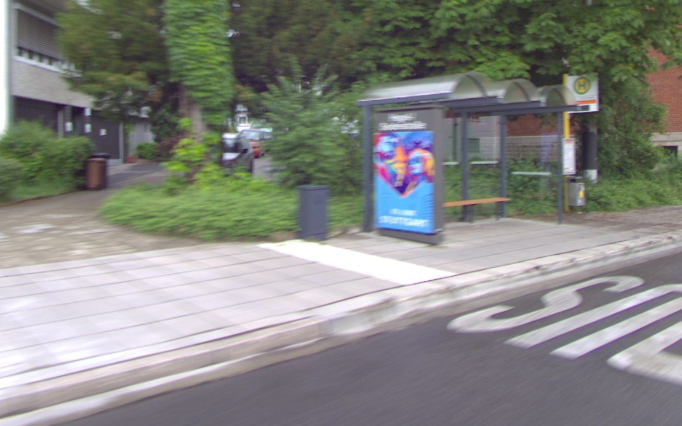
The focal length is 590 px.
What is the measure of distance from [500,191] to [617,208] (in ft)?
11.4

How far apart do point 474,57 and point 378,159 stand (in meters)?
6.59

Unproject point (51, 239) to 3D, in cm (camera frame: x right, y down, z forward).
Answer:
(-443, 39, 874)

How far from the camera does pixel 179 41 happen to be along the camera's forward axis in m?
11.1

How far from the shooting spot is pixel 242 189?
10.7 m

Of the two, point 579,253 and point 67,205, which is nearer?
point 579,253

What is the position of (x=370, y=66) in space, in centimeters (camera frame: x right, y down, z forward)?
(77, -374, 1538)

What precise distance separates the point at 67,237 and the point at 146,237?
3.90ft

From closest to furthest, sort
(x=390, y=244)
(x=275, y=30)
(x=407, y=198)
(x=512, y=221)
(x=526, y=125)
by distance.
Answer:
1. (x=390, y=244)
2. (x=407, y=198)
3. (x=512, y=221)
4. (x=275, y=30)
5. (x=526, y=125)

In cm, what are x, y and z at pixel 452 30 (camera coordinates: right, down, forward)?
(291, -462, 1537)

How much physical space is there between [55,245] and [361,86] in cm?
761

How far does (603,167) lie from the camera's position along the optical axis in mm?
20207

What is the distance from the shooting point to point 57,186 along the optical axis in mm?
16080

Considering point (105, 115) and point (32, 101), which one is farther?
point (32, 101)

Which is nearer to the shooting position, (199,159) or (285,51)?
(199,159)

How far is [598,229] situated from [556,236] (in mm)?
1584

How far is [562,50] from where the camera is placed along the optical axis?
52.7 ft

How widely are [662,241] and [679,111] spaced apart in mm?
16452

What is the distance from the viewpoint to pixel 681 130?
973 inches

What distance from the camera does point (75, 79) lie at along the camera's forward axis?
1314cm

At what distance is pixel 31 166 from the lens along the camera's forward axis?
1629cm

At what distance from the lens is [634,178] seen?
64.6 ft

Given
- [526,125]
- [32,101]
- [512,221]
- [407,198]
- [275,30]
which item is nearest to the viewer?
[407,198]
